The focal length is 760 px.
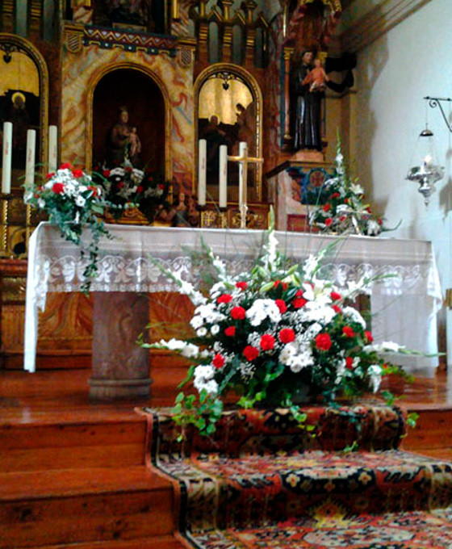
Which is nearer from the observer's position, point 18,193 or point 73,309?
point 73,309

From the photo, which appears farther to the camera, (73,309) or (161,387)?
(73,309)

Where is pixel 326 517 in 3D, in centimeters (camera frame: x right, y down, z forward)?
(46, 111, 348)

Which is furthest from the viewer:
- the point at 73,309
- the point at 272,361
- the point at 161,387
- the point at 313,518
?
the point at 73,309

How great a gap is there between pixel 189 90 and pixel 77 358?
3485 millimetres

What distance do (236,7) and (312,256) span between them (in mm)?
5720

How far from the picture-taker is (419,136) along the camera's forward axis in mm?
7902

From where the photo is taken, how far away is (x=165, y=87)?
27.8 ft

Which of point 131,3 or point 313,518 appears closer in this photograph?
point 313,518

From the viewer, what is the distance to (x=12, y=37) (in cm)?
820

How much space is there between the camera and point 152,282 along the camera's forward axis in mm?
4809

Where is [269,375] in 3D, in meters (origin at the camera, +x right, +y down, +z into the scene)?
(0.23, 0.54, 4.07)

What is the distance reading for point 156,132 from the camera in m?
8.82

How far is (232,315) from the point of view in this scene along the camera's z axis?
4.16 metres

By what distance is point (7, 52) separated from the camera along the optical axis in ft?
27.0

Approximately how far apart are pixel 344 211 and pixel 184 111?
9.00ft

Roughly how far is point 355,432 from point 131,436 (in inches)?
47.0

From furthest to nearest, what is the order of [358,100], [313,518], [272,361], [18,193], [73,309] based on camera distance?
[358,100] > [18,193] > [73,309] > [272,361] > [313,518]

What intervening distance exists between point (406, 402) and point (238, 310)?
126 centimetres

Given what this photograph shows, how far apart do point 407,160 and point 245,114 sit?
1996mm

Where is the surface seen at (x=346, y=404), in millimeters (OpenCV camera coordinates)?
(685, 740, 4336)

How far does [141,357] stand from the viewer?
4.80 metres

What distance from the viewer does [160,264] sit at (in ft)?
15.6
